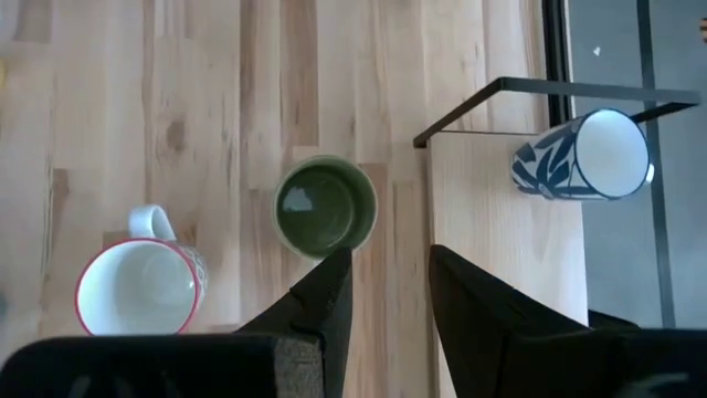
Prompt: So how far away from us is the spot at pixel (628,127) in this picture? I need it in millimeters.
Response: Around 325 millimeters.

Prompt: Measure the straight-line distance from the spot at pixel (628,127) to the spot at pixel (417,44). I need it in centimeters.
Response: Roughly 25.2 centimeters in a straight line.

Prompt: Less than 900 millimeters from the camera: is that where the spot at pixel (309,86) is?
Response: yes

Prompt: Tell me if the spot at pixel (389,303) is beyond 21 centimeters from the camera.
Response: yes

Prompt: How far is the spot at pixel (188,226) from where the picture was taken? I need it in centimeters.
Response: It's about 37.5 centimeters away.

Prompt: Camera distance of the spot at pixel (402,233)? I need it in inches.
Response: The spot at pixel (402,233) sits about 16.9 inches away.

